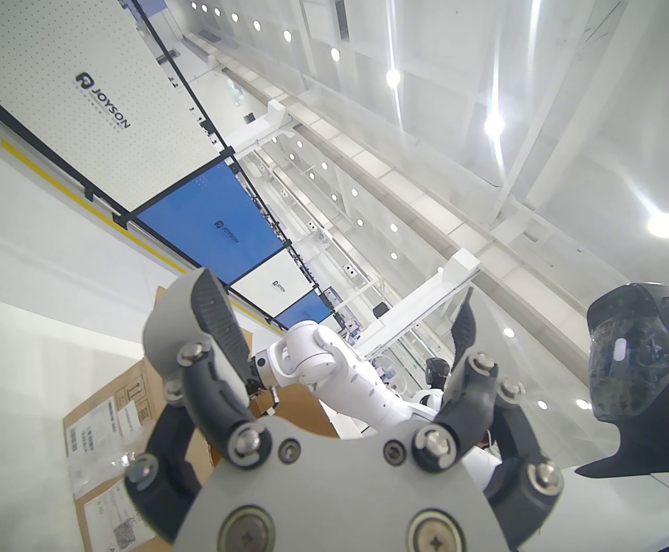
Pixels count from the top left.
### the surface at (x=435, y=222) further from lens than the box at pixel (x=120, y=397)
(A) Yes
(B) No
(A) Yes

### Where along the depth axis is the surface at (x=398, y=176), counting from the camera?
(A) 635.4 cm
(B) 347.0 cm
(A) 635.4 cm

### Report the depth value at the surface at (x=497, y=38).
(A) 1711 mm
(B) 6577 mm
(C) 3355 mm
(C) 3355 mm

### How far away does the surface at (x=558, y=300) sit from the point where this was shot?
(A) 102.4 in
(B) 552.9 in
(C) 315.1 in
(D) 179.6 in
(D) 179.6 in

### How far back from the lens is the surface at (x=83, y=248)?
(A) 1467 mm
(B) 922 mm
(A) 1467 mm

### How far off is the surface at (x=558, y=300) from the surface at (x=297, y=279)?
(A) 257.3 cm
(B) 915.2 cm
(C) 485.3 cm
(C) 485.3 cm

